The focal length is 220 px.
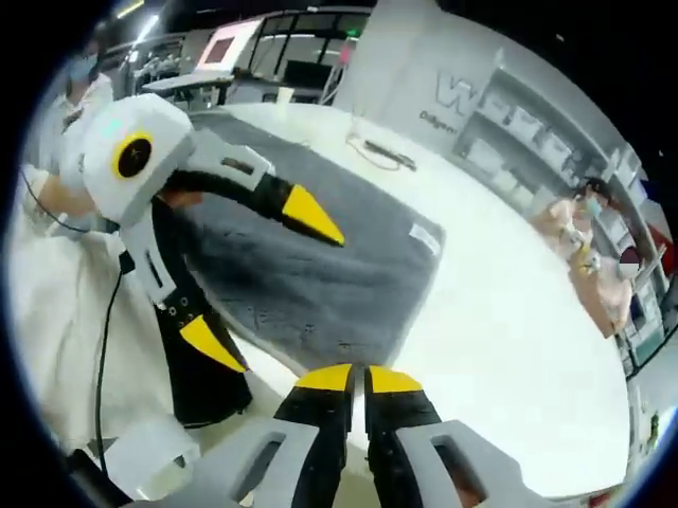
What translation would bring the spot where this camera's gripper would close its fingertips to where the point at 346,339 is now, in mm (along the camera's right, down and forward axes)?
(-15, 4, 43)

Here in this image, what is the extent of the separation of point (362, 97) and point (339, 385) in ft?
9.11

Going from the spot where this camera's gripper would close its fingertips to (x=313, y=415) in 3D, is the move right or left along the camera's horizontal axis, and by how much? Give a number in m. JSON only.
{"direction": "left", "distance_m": 0.025}

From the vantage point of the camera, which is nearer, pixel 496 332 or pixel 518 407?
pixel 518 407

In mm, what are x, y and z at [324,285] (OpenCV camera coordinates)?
(-24, 19, 198)

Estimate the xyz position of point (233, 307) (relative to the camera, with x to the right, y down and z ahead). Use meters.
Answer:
(-0.092, 0.034, 0.155)

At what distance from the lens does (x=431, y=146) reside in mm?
2139

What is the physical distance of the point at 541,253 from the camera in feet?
2.04

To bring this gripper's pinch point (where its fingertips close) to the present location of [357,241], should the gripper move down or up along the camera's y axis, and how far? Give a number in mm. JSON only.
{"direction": "up", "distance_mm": 81}

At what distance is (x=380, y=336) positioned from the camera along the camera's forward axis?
0.18 meters

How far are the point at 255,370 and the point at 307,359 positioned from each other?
0.04m

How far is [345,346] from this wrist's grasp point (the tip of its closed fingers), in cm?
4.2

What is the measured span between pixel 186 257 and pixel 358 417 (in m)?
0.20

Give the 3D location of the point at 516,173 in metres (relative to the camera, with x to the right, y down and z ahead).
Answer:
(1.717, -0.957, 1.741)

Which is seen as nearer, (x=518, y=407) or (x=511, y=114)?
(x=518, y=407)

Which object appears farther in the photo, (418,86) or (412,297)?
(418,86)

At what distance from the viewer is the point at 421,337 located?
19.9 centimetres

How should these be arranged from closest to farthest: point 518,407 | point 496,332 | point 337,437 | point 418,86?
point 337,437 < point 518,407 < point 496,332 < point 418,86

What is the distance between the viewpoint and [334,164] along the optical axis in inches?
15.65

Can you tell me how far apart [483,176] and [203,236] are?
2.39 m

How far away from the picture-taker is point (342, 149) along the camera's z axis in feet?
1.62

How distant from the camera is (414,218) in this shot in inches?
13.55

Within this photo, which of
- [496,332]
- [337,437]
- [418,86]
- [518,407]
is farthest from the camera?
[418,86]

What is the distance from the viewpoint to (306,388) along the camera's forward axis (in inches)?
3.21

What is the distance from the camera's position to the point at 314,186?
310mm

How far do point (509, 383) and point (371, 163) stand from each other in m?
0.50

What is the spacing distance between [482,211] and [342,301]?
590 millimetres
